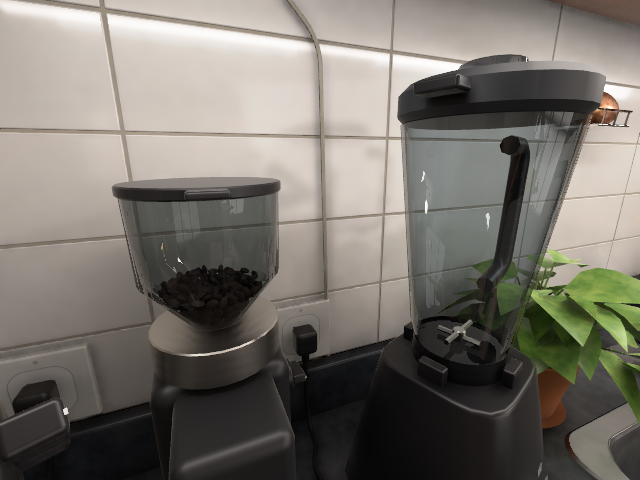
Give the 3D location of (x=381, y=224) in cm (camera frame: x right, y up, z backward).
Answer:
(8.4, 2.1, -42.2)

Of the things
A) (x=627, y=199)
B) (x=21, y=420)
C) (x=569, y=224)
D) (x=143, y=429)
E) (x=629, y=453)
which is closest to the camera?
(x=21, y=420)

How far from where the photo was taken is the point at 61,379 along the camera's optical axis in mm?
308

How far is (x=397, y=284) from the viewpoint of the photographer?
0.46m

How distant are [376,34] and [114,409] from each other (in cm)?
52.0

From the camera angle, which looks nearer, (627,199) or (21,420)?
(21,420)

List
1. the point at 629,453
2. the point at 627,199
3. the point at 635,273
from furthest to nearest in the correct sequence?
the point at 635,273
the point at 627,199
the point at 629,453

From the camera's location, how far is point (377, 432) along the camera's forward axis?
0.30 meters

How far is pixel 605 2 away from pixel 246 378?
2.215 feet

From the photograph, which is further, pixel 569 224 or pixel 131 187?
pixel 569 224

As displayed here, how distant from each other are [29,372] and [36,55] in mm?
287

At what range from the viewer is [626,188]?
0.63 metres

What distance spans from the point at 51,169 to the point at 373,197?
13.28 inches

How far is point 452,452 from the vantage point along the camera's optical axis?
24.6cm

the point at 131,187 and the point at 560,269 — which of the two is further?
the point at 560,269

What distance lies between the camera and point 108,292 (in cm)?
31.4

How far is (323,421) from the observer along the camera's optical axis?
0.43 m

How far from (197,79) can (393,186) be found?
261 mm

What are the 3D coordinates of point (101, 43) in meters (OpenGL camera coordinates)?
(-0.189, 0.170, -0.267)

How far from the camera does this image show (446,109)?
202 millimetres

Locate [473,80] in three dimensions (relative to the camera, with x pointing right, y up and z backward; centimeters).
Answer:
(9.4, 9.7, -18.7)

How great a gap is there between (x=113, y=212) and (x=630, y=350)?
842 mm

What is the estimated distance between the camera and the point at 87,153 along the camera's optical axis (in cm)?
28.1
